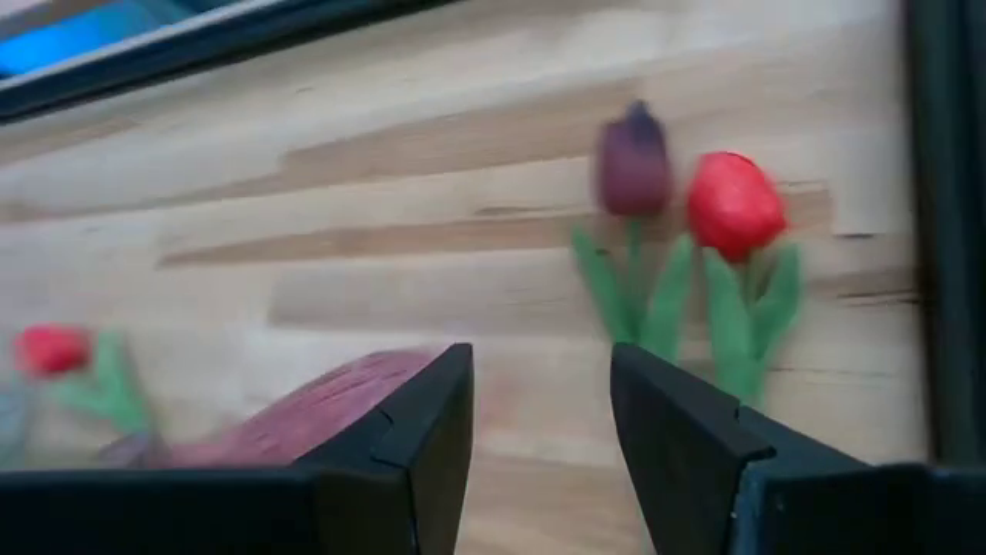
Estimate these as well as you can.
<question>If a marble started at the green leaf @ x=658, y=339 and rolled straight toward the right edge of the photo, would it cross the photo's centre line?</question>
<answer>no</answer>
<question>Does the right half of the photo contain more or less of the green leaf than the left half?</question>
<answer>more</answer>
